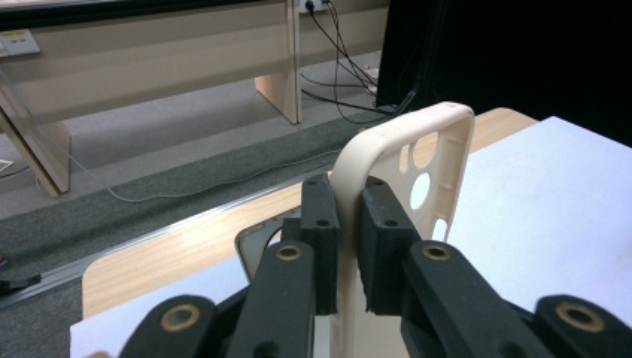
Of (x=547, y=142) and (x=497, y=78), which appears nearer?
(x=547, y=142)

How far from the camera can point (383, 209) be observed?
0.274 ft

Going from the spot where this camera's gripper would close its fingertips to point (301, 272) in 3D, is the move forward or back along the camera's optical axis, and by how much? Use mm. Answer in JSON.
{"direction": "back", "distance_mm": 50}

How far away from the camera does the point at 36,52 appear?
117.3cm

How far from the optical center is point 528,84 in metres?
1.164

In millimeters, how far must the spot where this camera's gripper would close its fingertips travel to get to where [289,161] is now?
1540

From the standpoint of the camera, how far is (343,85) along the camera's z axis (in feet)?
7.476

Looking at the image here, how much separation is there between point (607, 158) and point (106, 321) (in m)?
0.718

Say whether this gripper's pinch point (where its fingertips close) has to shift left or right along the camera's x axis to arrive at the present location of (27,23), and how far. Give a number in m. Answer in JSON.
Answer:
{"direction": "left", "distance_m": 0.682}

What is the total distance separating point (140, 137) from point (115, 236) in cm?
72.6

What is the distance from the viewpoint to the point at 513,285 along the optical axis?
0.343 metres

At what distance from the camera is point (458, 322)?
5.0 cm

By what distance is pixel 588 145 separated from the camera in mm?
537

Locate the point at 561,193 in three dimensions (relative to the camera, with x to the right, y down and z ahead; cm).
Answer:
(34.5, 1.9, 45.1)

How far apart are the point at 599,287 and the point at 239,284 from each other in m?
0.384

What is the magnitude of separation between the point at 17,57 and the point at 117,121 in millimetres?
828

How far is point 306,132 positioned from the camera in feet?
6.057

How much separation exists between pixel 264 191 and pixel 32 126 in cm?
97.6

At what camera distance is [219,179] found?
1546 millimetres

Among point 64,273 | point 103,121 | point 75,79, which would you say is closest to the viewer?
point 64,273

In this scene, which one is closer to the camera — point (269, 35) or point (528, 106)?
point (528, 106)

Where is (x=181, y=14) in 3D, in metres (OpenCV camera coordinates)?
(-0.551, -0.677, 1.315)

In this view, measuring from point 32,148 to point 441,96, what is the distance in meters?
1.796

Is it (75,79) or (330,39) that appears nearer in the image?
(75,79)

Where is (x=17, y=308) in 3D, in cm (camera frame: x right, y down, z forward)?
(-101.0, 43.4, 108.9)

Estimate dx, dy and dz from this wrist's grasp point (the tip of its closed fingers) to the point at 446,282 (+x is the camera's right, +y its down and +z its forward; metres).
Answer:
(0.015, 0.012, -0.054)

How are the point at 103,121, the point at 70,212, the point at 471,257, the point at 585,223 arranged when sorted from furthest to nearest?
1. the point at 103,121
2. the point at 70,212
3. the point at 585,223
4. the point at 471,257
